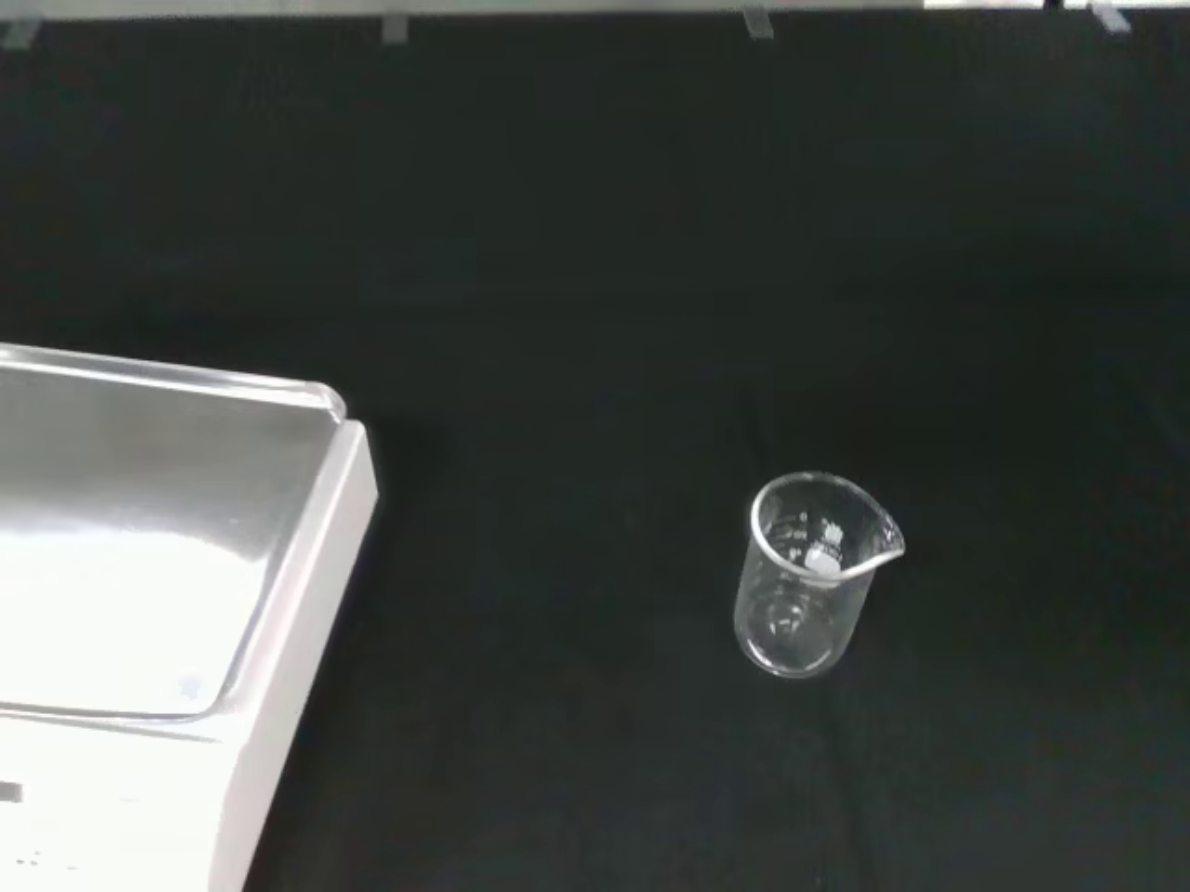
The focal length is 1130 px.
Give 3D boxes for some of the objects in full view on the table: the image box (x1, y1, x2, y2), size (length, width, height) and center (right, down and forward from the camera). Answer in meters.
- clear glass beaker: [734, 472, 906, 678], [0.056, 0.051, 0.078], [0.088, 0.056, 0.467] m

